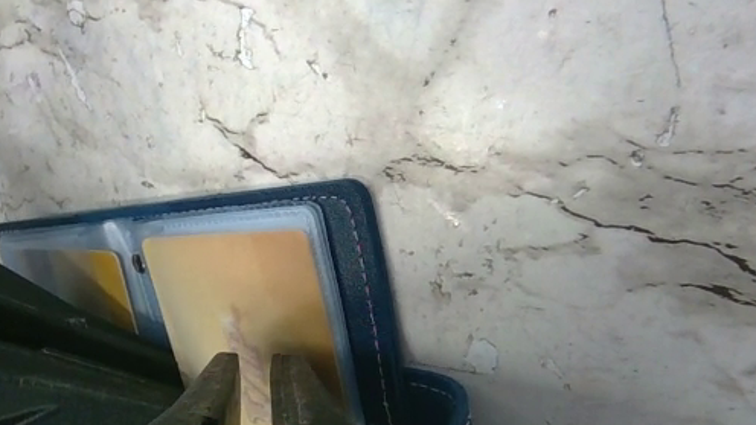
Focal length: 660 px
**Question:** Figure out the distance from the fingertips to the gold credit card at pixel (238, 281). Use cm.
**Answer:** roughly 2.0 centimeters

